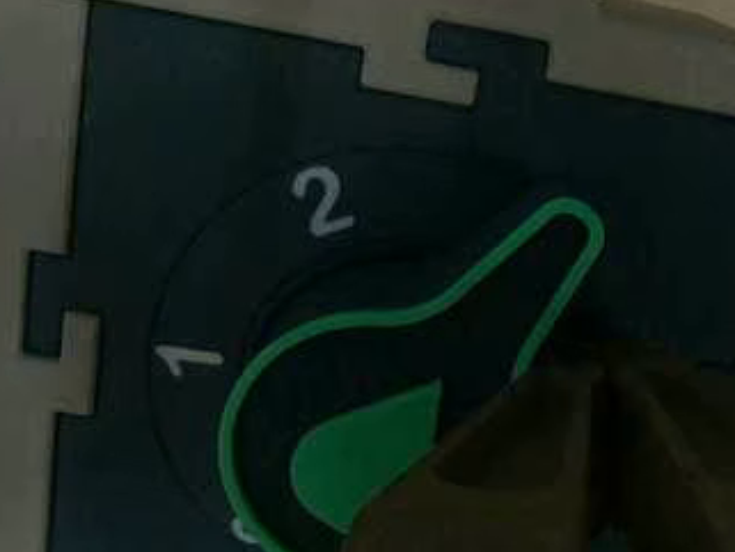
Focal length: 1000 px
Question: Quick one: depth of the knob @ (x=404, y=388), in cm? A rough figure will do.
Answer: 13 centimeters

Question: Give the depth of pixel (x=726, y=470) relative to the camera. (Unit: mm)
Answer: 89 millimeters

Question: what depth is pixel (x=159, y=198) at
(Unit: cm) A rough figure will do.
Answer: 14 centimeters

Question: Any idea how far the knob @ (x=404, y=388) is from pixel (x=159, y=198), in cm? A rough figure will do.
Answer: 4 centimeters

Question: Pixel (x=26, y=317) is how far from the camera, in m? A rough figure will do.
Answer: 0.15 meters

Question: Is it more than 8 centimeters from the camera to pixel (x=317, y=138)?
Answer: yes

